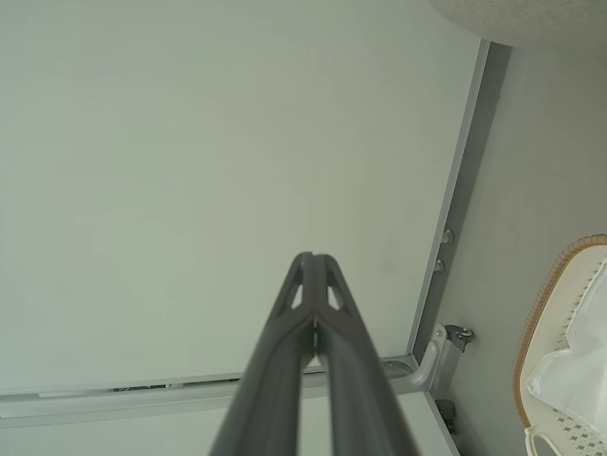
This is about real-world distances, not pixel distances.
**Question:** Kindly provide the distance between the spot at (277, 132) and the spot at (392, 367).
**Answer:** 73.3 centimetres

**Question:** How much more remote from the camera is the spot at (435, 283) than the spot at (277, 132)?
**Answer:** 30.5 centimetres

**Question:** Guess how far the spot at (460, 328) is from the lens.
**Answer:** 81.7 centimetres

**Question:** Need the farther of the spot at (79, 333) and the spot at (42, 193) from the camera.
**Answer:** the spot at (79, 333)

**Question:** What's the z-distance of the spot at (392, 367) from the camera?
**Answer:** 99.6 centimetres

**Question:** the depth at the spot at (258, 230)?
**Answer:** 76.6 centimetres

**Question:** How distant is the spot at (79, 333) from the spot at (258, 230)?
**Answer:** 50.9 centimetres

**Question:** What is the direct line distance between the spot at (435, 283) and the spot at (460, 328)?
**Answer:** 17.8 centimetres

